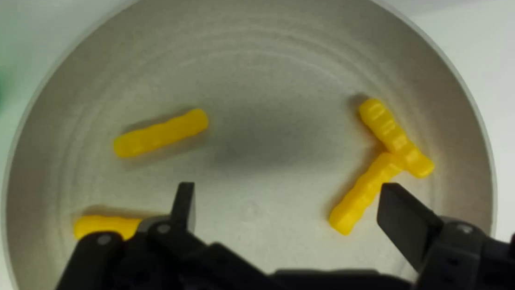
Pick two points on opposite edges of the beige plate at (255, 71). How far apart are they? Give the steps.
Actual size ≈ 22.9 cm
Opposite edges: (10, 159), (479, 113)
Apparent size = √((479 − 10)² + (159 − 113)²) = 471 px
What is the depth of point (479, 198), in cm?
17.8
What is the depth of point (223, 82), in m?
0.193
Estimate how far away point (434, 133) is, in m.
0.188
